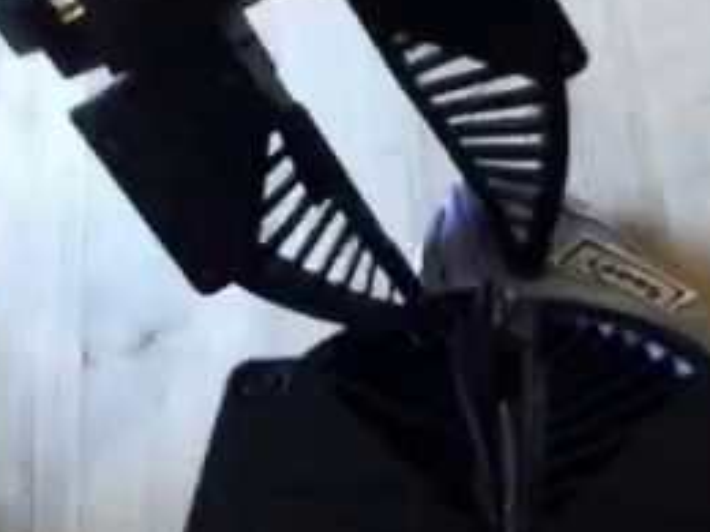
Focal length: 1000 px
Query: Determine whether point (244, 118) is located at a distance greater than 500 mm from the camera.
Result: Nope
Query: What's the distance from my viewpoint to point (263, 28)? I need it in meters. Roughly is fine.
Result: 0.42 m
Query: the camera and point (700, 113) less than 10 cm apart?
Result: Nope
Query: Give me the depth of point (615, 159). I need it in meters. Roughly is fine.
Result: 0.35 m
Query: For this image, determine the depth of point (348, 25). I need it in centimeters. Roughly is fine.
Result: 41 cm
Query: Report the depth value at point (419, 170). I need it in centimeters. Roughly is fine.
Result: 37 cm
